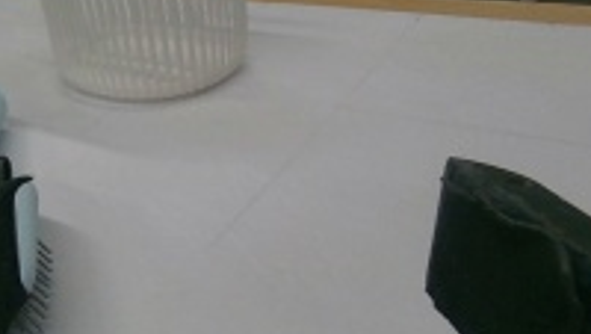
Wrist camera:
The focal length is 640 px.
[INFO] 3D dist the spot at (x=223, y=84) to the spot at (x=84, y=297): 0.186m
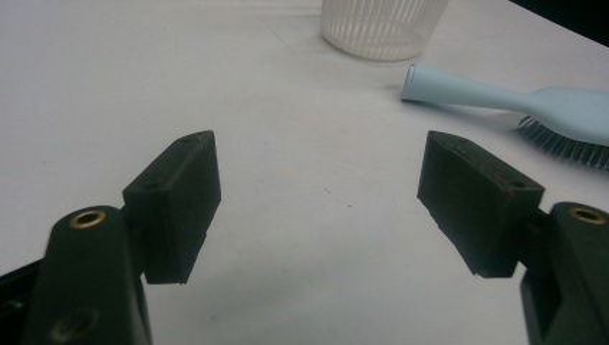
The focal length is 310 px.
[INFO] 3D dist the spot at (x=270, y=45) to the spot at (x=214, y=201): 0.252m
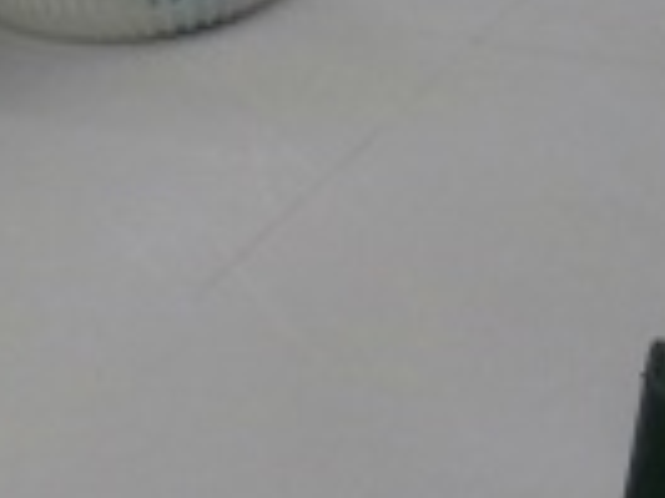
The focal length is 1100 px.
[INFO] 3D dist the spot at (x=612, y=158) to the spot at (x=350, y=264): 0.070m
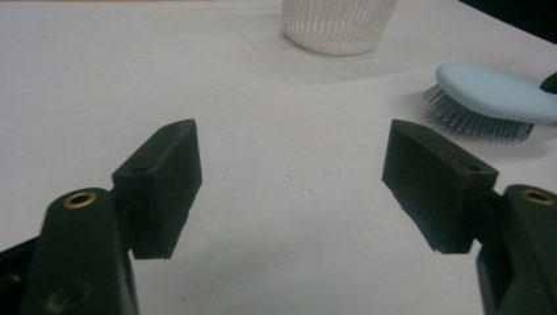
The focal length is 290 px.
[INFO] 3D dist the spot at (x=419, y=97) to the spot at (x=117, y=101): 0.277m
